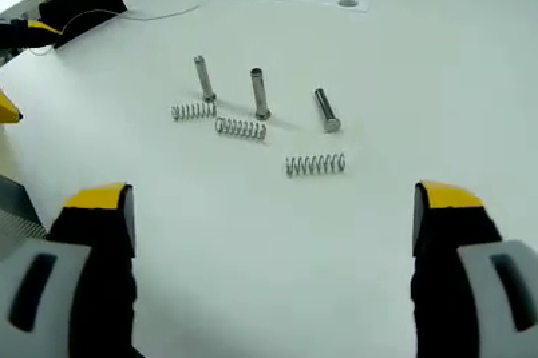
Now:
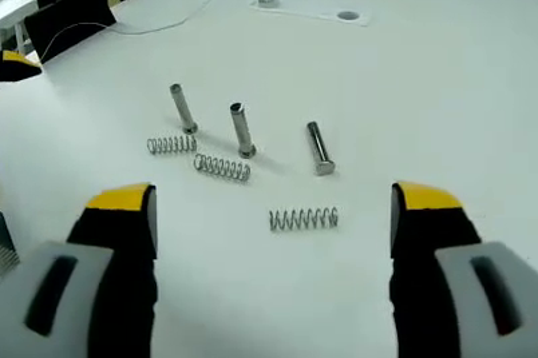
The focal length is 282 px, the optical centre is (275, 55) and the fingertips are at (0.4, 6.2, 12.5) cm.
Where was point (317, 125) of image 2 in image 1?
[324, 92]
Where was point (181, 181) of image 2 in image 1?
[202, 142]
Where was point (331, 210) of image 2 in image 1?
[339, 156]
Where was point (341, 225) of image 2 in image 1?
[348, 170]
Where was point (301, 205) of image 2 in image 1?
[314, 152]
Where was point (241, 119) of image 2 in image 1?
[260, 83]
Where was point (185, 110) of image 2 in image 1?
[206, 80]
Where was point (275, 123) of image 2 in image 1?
[287, 90]
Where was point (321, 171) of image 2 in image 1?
[329, 128]
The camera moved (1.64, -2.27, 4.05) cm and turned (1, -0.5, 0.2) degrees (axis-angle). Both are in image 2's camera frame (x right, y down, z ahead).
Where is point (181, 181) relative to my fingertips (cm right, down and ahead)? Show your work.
Match in image 1: (202, 142)
Lens distortion: too large to triangulate
Depth ≈ 23.0 cm
Right of the camera ≈ -8.6 cm
Down from the camera ≈ 11.6 cm
From the fingertips = (right, down, depth) - fingertips = (-8.6, 11.6, 23.0) - (0.4, 6.2, 12.5) = (-9.0, 5.4, 10.5) cm
Would closing now pinch that exact spot? no
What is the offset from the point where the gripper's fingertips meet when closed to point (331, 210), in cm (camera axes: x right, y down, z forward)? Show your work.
Match in image 1: (339, 156)
Lens distortion: too large to triangulate
Depth ≈ 19.4 cm
Right of the camera ≈ 4.4 cm
Down from the camera ≈ 12.2 cm
From the fingertips = (right, down, depth) - fingertips = (4.4, 12.2, 19.4) - (0.4, 6.2, 12.5) = (4.0, 6.0, 6.9) cm
Would closing now pinch that exact spot? no
